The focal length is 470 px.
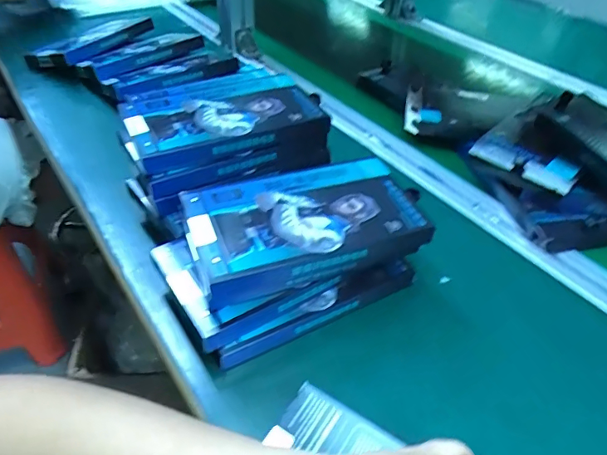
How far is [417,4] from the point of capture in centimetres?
86.1

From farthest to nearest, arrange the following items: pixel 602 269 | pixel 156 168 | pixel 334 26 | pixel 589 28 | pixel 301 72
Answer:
pixel 589 28 > pixel 334 26 > pixel 301 72 > pixel 602 269 > pixel 156 168

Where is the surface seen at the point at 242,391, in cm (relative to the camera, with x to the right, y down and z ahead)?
(-4.3, 11.5, 33.1)

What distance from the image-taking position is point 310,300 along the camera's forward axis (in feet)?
1.107

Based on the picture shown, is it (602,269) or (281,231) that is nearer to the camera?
(281,231)

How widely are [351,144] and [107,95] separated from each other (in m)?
0.333

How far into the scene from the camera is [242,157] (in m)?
0.386

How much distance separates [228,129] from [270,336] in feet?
0.552

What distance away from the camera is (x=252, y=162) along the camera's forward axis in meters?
0.394

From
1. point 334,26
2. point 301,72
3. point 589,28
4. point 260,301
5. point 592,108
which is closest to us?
point 260,301

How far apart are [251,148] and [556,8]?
1139mm

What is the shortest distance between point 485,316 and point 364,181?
13.8cm

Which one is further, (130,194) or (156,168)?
(130,194)

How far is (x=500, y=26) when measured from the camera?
1127 millimetres

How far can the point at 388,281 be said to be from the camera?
359 millimetres

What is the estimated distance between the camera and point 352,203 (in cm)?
34.1

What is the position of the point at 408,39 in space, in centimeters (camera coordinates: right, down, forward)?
(20.0, -35.6, 89.0)

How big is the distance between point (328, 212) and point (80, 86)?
46.3 cm

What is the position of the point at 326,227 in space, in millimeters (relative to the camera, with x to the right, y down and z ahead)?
(16, 0, 319)

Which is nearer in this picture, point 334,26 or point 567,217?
point 567,217

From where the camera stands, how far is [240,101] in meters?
0.420

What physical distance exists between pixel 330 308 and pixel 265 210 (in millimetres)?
84

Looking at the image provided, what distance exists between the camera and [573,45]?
1.257 meters
